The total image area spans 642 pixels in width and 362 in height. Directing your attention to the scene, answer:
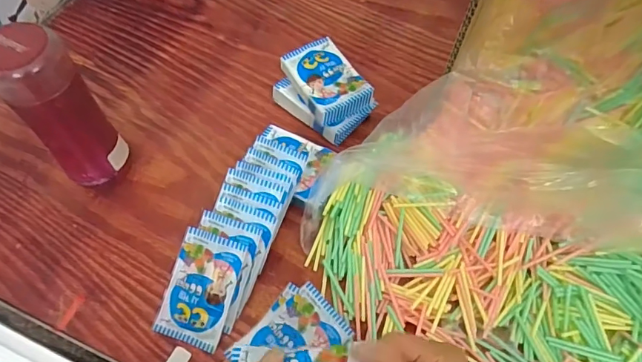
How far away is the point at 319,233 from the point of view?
0.486 m

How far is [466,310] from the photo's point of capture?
0.432m

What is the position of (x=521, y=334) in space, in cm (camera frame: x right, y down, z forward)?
(18.6, 14.3, 42.4)

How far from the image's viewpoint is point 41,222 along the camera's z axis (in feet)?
1.646

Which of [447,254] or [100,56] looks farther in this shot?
[100,56]

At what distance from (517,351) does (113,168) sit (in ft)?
1.470

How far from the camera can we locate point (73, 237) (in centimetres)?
49.1

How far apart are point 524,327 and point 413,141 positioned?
206mm

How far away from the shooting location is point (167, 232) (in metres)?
0.490

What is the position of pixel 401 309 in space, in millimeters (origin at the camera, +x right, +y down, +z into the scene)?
(77, 123, 436)

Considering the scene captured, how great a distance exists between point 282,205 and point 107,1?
467 mm

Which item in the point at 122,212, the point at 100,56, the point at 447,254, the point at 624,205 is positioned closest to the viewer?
the point at 624,205

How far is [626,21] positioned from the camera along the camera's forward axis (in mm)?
490

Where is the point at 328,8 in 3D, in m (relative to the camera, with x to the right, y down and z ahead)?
(0.012, -0.261, 0.691)

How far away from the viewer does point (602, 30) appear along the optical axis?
49.3cm

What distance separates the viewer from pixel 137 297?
457 mm

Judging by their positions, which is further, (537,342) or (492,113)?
(492,113)

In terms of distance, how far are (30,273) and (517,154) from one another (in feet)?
1.661

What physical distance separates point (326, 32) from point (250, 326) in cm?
42.8

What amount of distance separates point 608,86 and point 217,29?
50.6 cm

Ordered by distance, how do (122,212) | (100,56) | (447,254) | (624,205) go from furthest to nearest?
(100,56) > (122,212) > (447,254) > (624,205)

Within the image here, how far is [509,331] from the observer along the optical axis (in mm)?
427

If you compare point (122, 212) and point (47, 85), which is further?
point (122, 212)
